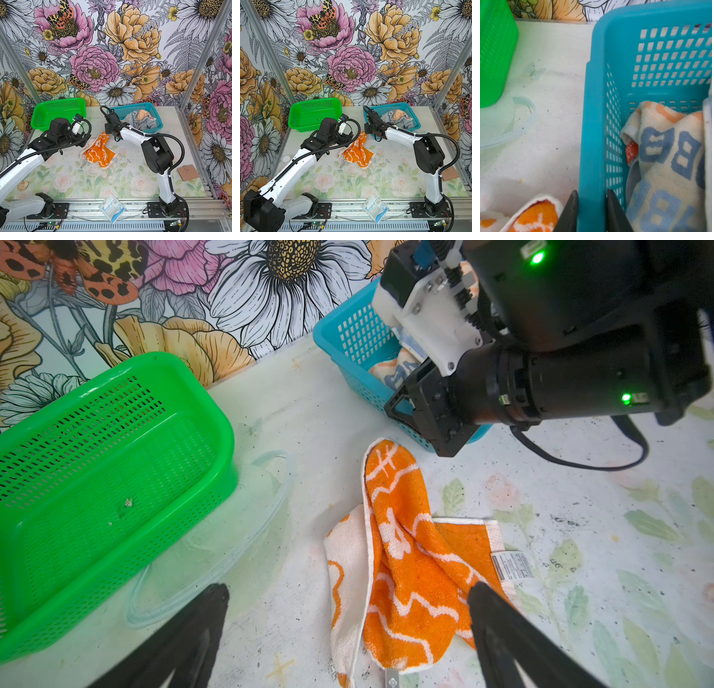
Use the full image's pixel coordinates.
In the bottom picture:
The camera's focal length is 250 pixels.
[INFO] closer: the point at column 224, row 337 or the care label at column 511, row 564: the care label at column 511, row 564
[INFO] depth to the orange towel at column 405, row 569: 24.9 cm
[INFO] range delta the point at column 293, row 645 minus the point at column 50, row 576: -5.4 cm
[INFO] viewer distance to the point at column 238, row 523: 35.1 cm
